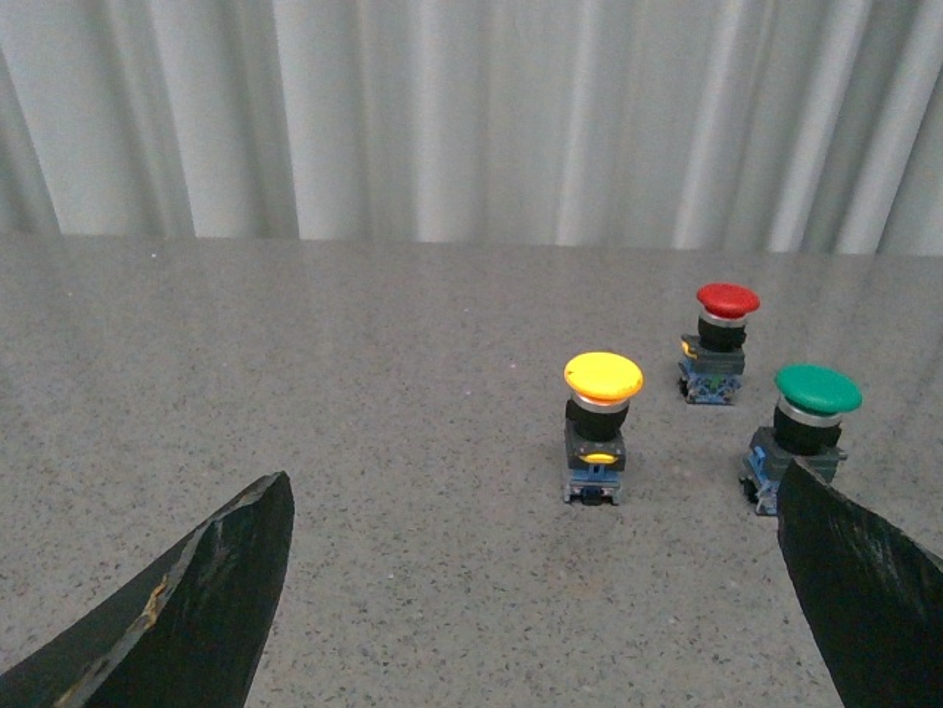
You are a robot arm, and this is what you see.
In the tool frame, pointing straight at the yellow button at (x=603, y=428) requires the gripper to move down.
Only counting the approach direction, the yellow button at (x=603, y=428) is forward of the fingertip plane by 0.161 m.
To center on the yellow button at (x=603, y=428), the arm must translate right.
